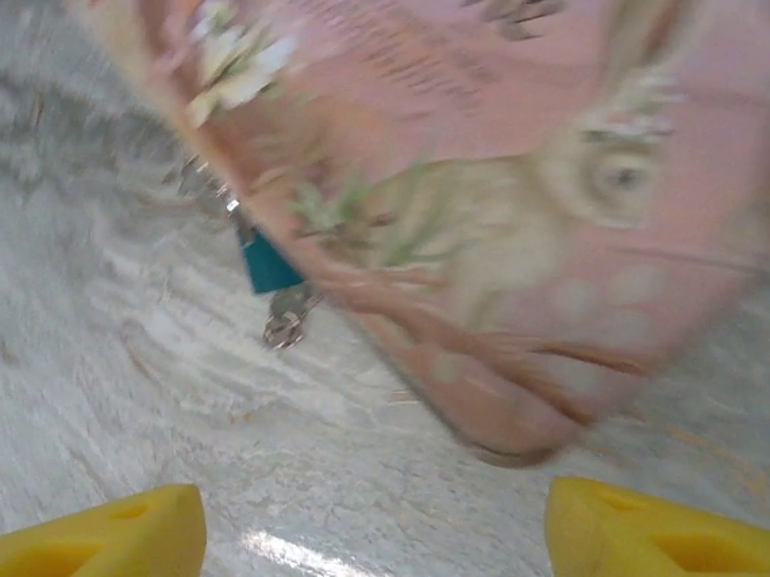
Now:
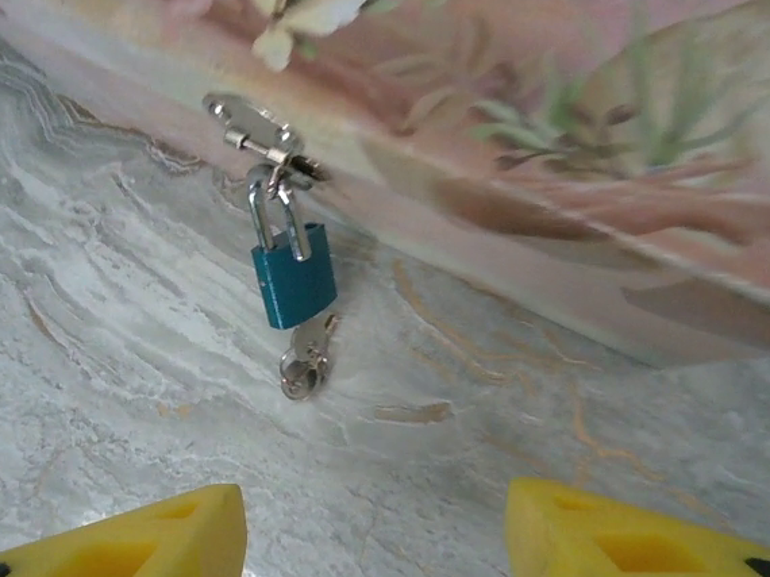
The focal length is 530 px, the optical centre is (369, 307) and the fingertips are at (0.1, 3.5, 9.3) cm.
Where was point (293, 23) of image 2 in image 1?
[217, 94]
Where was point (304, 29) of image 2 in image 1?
[222, 99]
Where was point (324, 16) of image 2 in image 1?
[236, 93]
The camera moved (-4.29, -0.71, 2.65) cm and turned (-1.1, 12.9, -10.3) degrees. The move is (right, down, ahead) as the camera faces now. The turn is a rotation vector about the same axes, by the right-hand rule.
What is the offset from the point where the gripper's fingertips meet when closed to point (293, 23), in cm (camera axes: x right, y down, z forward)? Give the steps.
In image 1: (217, 94)
Lens distortion: small
Corrected for the turn = (217, 94) rotated by (1.1, -12.9, 10.3) degrees = (123, 25)
Shift in x = 123 - 293 = -170 px
Pixels from centre = 123 - 369 = -246 px
Depth = (focal length * move right - pixels from centre * move ahead) / shift = (530 * (-4.29) - (-246) * 2.65) / (-170) = (-2273.7 - (-651.9)) / (-170) = -1621.8 / (-170) = 9.5 cm
Right of the camera = (x - centre x) * depth / focal length = (293 - 369) * 9.5 / 530 = -1.4 cm
Down from the camera = (y - centre y) * depth / focal length = (23 - 307) * 9.5 / 530 = -5.1 cm
From the fingertips = (right, down, depth) - fingertips = (-1.4, -5.1, 9.5) - (0.1, 3.5, 9.3) = (-1.5, -8.6, 0.2) cm
Between the fingers? no
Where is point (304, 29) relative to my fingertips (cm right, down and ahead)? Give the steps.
In image 1: (222, 99)
Lens distortion: small
Corrected for the turn = (222, 99) rotated by (1.1, -12.9, 10.3) degrees = (128, 32)
Shift in x = 128 - 304 = -176 px
Pixels from centre = 128 - 369 = -241 px
Depth = (focal length * move right - pixels from centre * move ahead) / shift = (530 * (-4.29) - (-241) * 2.65) / (-176) = (-2273.7 - (-638.65)) / (-176) = -1635.05 / (-176) = 9.3 cm
Right of the camera = (x - centre x) * depth / focal length = (304 - 369) * 9.3 / 530 = -1.1 cm
Down from the camera = (y - centre y) * depth / focal length = (29 - 307) * 9.3 / 530 = -4.9 cm
From the fingertips = (right, down, depth) - fingertips = (-1.1, -4.9, 9.3) - (0.1, 3.5, 9.3) = (-1.2, -8.4, 0.0) cm
Between the fingers? no
